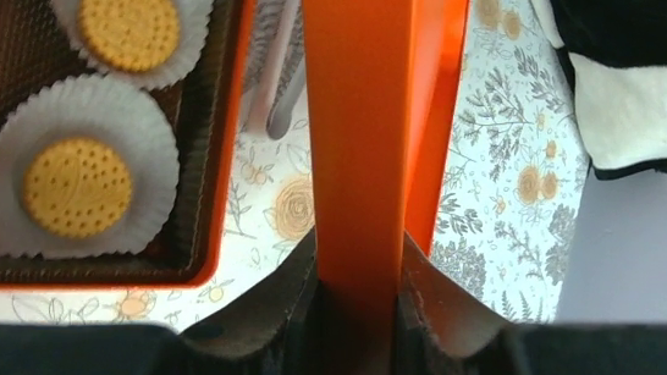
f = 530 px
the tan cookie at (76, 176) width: 1.9 in
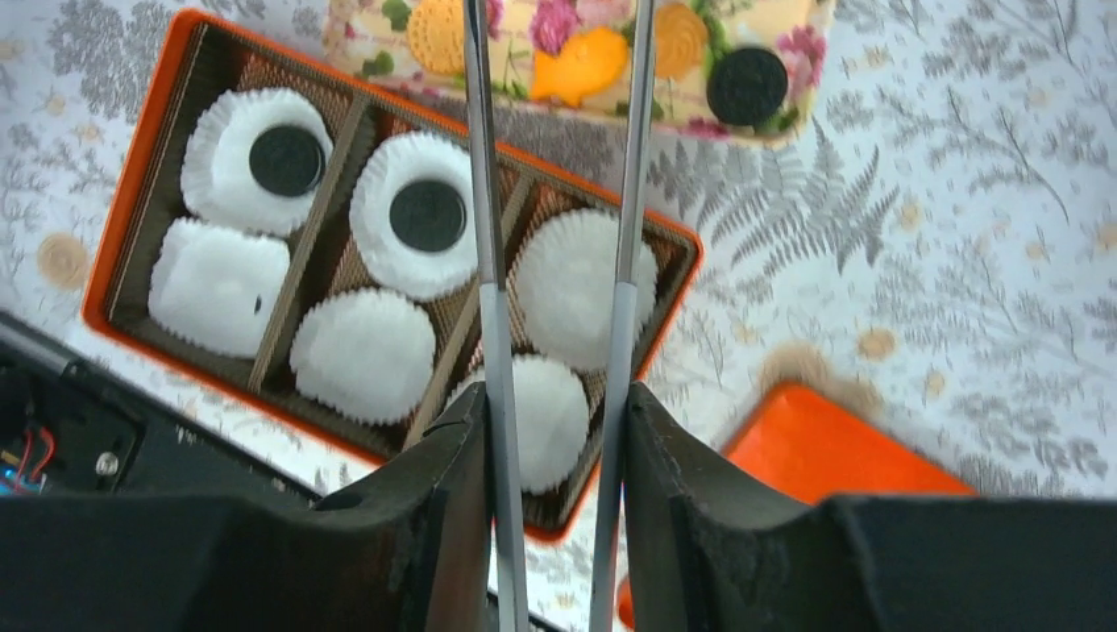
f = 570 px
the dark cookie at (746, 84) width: 1.8 in
